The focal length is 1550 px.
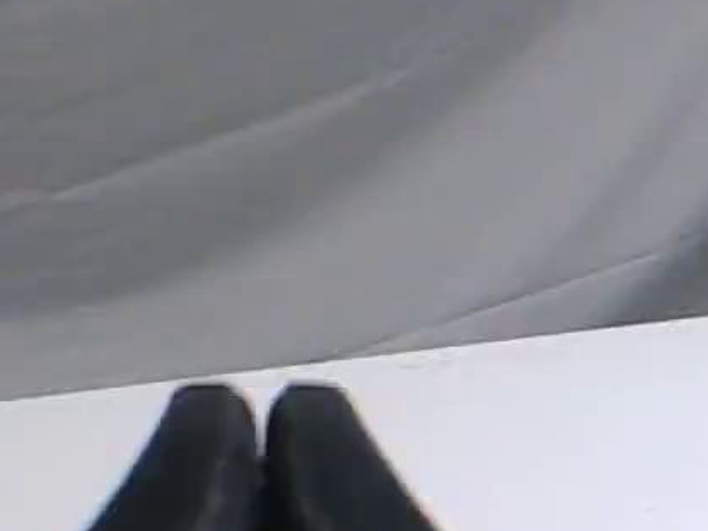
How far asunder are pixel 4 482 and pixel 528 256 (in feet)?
1.699

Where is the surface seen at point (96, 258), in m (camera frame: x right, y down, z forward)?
(-0.166, -0.004, 0.997)

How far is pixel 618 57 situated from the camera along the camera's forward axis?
1025mm

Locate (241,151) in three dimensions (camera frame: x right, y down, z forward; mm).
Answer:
(-72, -73, 987)

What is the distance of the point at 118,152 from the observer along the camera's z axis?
0.964 meters

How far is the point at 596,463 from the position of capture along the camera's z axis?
0.603 metres

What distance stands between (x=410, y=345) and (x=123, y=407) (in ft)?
1.367

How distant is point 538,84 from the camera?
1.019 meters

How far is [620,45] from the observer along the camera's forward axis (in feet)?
3.354

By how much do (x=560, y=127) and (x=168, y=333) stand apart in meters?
0.294

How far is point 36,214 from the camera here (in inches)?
38.22

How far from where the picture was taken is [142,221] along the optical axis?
992 millimetres

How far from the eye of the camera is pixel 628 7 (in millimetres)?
1014

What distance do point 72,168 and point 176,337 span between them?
0.475 feet

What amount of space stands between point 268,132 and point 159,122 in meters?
0.072

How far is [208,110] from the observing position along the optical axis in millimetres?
966

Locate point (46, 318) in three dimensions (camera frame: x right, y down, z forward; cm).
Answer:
(-20.0, 3.5, 100.6)
